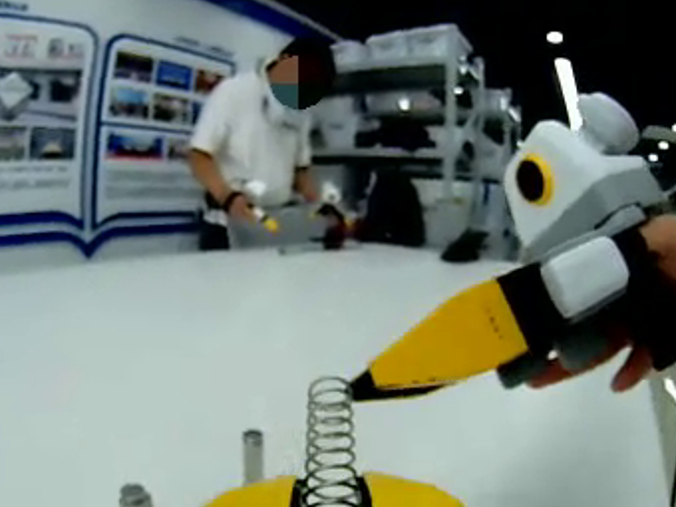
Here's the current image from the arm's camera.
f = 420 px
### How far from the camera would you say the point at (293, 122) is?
156.9 cm

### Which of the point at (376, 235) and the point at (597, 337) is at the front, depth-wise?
The point at (597, 337)

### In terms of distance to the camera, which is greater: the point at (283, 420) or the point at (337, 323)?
The point at (337, 323)

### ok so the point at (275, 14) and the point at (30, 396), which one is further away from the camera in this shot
The point at (275, 14)

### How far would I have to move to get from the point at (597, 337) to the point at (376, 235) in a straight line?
245.3 cm

